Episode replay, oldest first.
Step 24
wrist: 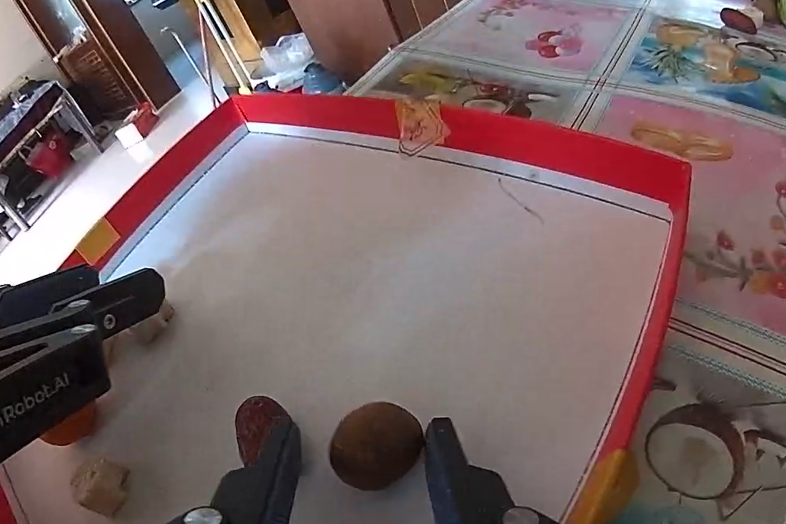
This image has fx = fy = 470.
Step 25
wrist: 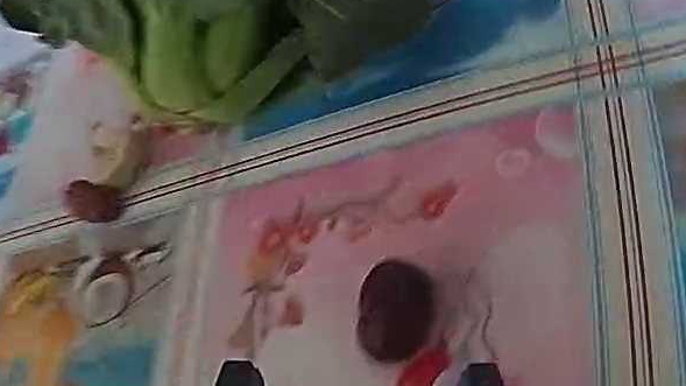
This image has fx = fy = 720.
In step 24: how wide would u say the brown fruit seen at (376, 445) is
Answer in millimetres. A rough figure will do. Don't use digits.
Twenty-six millimetres.
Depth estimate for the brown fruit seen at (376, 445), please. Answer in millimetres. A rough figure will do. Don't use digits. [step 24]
One hundred sixteen millimetres.
